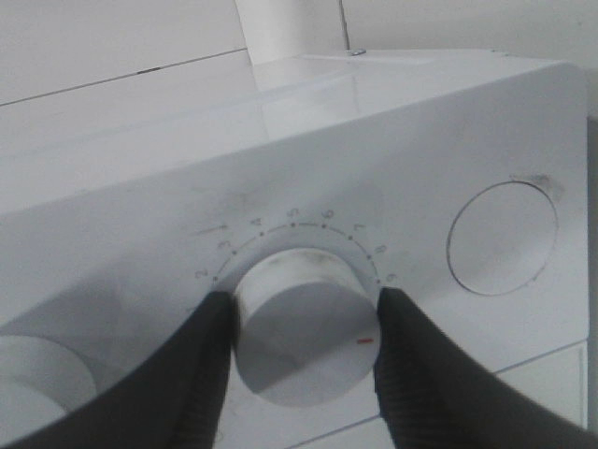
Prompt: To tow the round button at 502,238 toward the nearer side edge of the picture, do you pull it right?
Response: yes

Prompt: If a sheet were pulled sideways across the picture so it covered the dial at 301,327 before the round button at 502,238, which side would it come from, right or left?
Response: left

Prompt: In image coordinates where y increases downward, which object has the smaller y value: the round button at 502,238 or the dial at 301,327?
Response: the round button

